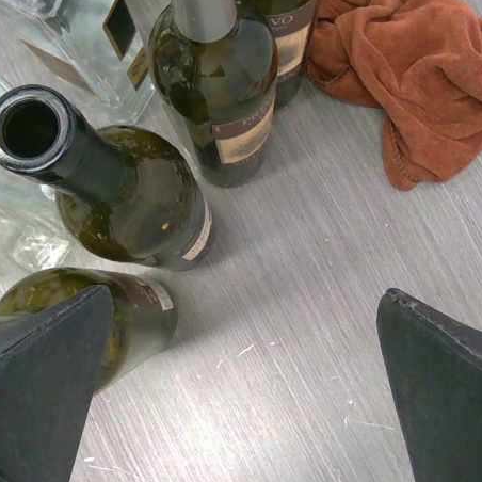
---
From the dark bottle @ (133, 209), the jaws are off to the right as seen in the photo.
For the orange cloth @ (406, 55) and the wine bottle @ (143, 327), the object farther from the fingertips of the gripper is the orange cloth.
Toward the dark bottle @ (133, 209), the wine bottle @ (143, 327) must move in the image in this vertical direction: up.
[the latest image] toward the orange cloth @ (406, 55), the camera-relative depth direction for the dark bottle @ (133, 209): farther
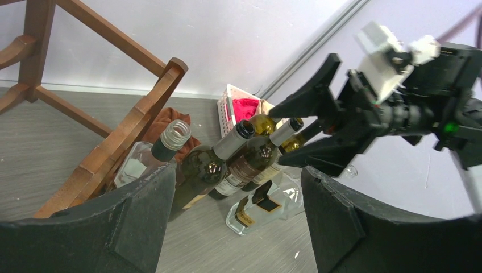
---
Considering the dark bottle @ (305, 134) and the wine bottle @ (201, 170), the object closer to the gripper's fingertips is the wine bottle.
